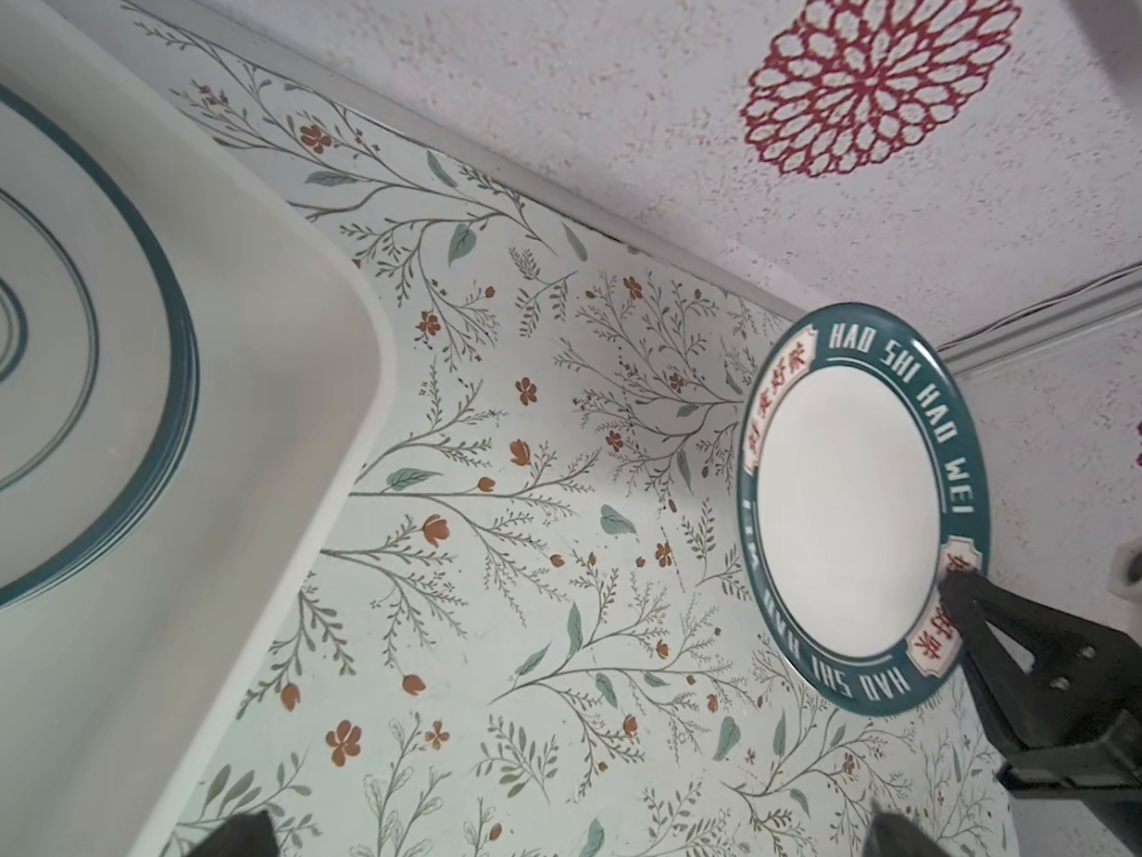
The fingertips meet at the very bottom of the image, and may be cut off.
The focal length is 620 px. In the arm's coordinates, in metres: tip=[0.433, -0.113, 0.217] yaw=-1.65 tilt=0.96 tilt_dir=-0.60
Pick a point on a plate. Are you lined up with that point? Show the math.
Plate: at (862, 487)
Spot straight below the gripper: (259, 769)
Gap right in the picture ≈ 0.227 m
Gap up in the picture ≈ 0.116 m
Picture right, in the arm's axes = (cos(yaw), sin(yaw)) = (cos(-1.65), sin(-1.65)) = (-0.079, -0.997)
Picture up, in the arm's axes = (-sin(yaw), cos(yaw)) = (0.997, -0.079)
Move = gap right × picture right + gap up × picture up = 0.227 × (-0.079, -0.997) + 0.116 × (0.997, -0.079) = (0.098, -0.235) m
Target = tip + move = (0.433, -0.113) + (0.098, -0.235) = (0.531, -0.348) m
Length of the move = √(0.098² + (-0.235)²) = 0.255 m
Lined up (within 0.02 m)? 0.255 ≥ 0.02, so no
